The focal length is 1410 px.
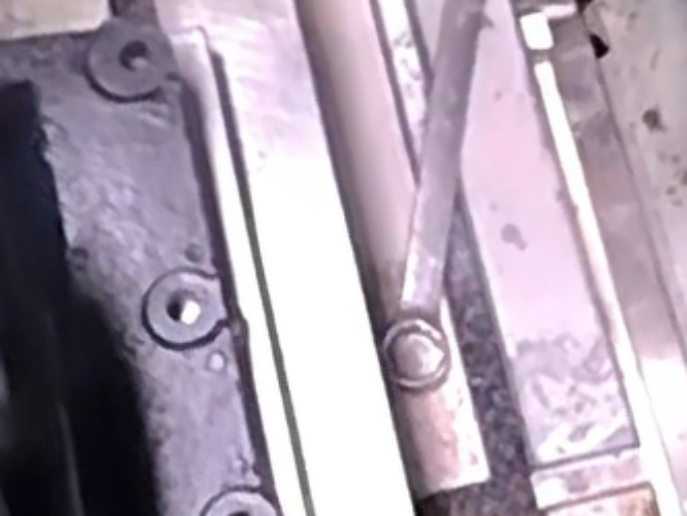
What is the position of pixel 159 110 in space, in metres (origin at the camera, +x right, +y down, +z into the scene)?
(-0.065, -0.052, 0.497)

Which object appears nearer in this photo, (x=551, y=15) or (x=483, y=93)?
(x=483, y=93)

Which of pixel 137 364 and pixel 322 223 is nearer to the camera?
pixel 137 364

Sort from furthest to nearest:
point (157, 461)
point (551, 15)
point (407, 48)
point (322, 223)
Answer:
point (551, 15) > point (407, 48) > point (322, 223) > point (157, 461)

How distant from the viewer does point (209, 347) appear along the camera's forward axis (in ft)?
1.55

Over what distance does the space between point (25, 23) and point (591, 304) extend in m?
0.30

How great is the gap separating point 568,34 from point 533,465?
0.33 m

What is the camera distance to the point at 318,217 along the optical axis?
0.56 m

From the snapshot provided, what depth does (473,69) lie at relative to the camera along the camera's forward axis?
719 millimetres

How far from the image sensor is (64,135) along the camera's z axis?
491 mm

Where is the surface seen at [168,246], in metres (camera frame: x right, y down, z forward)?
(-0.059, -0.004, 0.482)

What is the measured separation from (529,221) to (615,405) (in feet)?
0.32

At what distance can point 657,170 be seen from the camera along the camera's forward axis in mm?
1262

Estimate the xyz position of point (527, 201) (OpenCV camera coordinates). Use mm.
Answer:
(92, -28, 702)

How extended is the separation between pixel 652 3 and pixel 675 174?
164mm

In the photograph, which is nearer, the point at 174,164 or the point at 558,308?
the point at 174,164

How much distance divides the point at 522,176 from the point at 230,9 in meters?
0.20

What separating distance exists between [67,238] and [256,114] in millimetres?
113

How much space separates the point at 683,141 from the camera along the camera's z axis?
126.2cm

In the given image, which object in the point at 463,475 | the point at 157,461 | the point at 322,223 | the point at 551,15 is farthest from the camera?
the point at 551,15

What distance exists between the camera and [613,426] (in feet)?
2.23

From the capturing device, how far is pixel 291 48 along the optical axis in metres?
0.57

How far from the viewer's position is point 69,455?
0.46 meters
